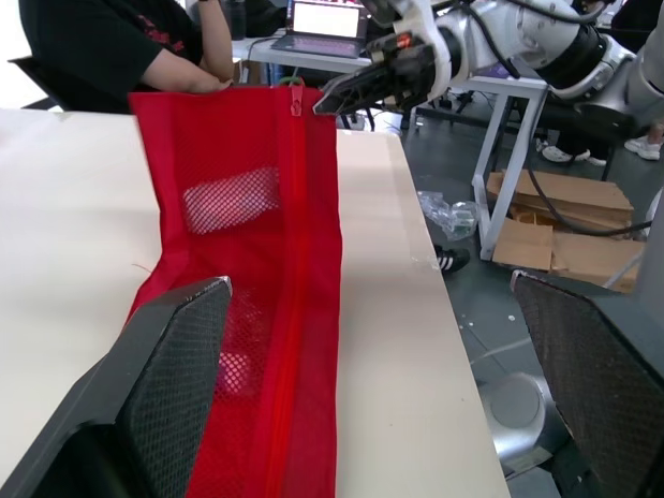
how far past the pouch near <257, 258> is the seated person near <117, 43>, depth-wise
Report lengths in metres.
It's 0.506 m deeper.
From where the camera is, is the point at <191, 338> the more distant one compared to the point at <73, 58>? Write 1 for yes and 0 for no.
0
Camera distance of the point at <452, 64> (metres)?
Its depth is about 0.360 m.
